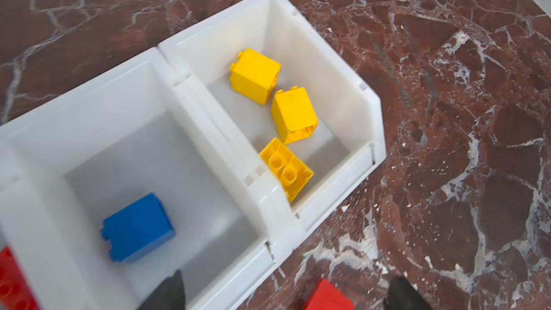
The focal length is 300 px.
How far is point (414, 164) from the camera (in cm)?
32.4
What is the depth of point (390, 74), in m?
0.367
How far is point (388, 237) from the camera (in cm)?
28.8
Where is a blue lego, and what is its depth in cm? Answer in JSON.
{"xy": [137, 226], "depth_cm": 22.4}
